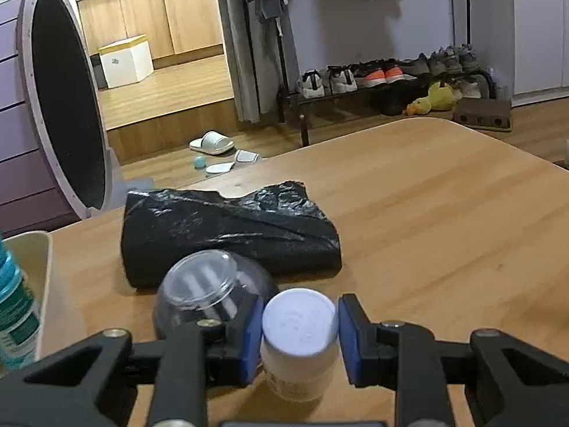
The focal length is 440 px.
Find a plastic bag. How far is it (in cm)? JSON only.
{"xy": [276, 224], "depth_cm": 29.3}
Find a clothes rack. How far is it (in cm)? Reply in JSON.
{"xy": [285, 88], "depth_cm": 187.9}
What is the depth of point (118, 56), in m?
2.77
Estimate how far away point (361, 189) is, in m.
0.39
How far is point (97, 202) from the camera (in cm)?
133.8
